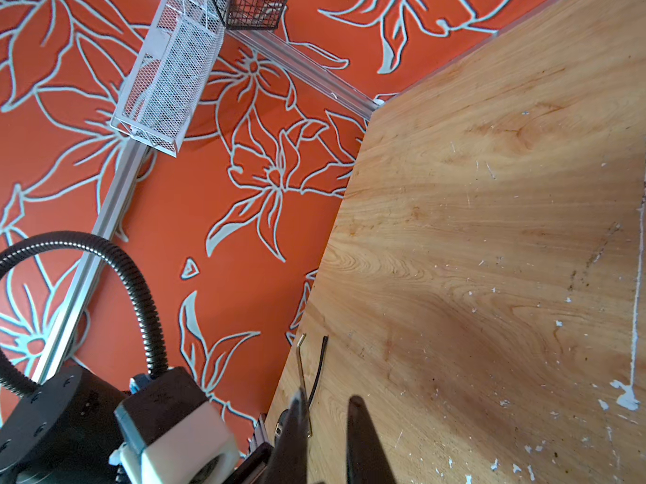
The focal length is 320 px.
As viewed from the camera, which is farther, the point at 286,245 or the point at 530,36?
the point at 286,245

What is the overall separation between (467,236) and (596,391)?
176mm

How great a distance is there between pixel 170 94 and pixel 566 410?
1.997 ft

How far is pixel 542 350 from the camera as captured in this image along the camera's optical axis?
248 millimetres

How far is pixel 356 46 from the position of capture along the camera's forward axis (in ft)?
1.998

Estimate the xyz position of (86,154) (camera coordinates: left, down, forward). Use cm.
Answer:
(44.5, -15.6, 59.7)

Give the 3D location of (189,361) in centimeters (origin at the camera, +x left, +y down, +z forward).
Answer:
(28.4, 23.7, 68.2)

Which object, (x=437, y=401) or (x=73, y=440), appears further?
(x=437, y=401)

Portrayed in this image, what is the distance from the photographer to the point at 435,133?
1.582ft

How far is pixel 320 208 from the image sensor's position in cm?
77.0

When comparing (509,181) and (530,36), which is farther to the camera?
(530,36)

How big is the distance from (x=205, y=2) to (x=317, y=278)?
0.520 metres

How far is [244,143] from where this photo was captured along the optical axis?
697 millimetres

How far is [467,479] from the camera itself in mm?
268

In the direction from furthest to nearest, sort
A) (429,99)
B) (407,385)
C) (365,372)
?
(429,99) → (365,372) → (407,385)

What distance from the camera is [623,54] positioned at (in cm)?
26.4

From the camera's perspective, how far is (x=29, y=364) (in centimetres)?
58.7

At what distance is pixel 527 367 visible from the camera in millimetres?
254

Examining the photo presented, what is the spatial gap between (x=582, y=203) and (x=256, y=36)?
670mm

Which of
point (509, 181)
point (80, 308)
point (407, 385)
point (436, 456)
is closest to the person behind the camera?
point (436, 456)

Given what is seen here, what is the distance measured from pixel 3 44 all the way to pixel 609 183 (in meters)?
0.881

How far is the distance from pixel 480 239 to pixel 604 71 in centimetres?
17.5

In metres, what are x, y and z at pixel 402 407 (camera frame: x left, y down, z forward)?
(-0.090, 0.175, 0.360)
